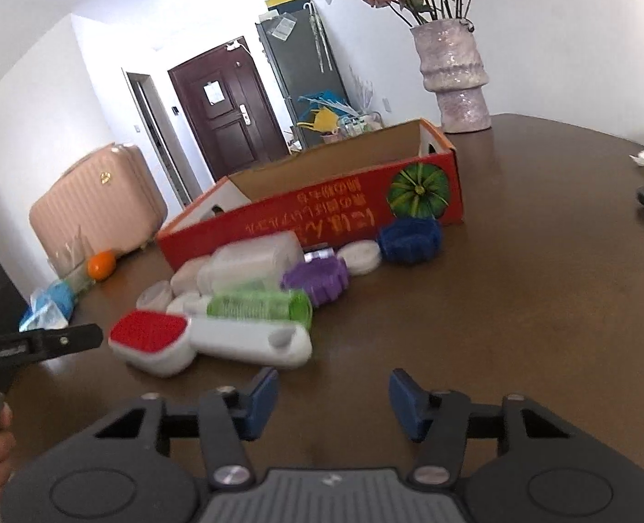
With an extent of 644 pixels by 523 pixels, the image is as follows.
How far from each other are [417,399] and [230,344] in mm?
159

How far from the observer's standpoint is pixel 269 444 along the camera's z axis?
0.543 ft

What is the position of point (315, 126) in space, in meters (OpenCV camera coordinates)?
(-0.062, -1.158, 2.761)

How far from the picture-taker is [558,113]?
553mm

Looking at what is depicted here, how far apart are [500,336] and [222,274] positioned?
0.226 metres

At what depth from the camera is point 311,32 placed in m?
2.621

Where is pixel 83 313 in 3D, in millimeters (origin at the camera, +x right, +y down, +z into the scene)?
(-419, 79, 485)

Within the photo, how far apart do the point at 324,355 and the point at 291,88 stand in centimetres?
318.3

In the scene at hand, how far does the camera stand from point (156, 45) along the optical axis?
363.9 cm

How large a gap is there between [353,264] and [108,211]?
0.591 m

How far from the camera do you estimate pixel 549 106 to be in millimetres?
570

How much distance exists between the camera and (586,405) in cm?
11.5

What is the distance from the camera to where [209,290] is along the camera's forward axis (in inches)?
11.56

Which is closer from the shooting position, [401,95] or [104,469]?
[104,469]

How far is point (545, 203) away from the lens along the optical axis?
0.925 ft

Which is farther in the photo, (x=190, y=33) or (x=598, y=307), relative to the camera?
(x=190, y=33)

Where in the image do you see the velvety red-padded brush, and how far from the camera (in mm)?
[149,340], 254 mm

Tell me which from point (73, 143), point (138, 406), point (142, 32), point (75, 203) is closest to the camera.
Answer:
point (138, 406)
